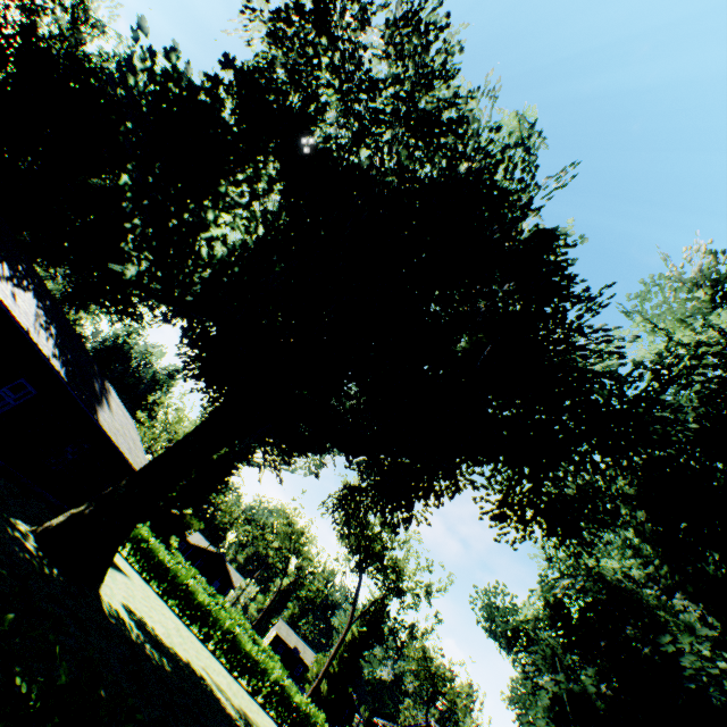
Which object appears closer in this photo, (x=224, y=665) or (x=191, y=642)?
(x=191, y=642)

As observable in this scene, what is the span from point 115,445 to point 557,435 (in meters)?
21.8

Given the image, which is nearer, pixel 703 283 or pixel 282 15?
pixel 282 15

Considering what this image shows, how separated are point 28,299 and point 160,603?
18.5 metres

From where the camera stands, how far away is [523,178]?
16172 millimetres

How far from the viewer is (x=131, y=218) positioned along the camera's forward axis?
2850 centimetres

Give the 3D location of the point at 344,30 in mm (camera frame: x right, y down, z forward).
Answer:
(-655, -11651, 12703)

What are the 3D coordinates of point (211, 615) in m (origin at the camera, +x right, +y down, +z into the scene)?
(-10.17, 16.87, 24.38)

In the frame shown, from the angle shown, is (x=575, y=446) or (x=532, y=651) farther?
(x=532, y=651)

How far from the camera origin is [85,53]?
2359cm

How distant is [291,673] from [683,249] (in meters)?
87.7

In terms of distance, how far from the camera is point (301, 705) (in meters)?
23.4

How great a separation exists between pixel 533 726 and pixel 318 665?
2811 centimetres

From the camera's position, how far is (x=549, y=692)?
67.2 feet

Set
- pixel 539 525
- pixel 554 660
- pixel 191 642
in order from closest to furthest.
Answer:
pixel 539 525 → pixel 191 642 → pixel 554 660

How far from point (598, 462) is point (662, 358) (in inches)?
263

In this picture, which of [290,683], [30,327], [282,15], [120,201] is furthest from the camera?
[120,201]

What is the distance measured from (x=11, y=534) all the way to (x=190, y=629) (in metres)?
17.8

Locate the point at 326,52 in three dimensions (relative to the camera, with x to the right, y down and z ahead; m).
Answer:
(-1.23, -10.35, 12.11)

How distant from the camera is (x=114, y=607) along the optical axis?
12.9 meters

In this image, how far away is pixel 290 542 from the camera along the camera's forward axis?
226 ft

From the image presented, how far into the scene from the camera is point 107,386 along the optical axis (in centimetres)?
2228

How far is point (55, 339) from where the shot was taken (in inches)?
584
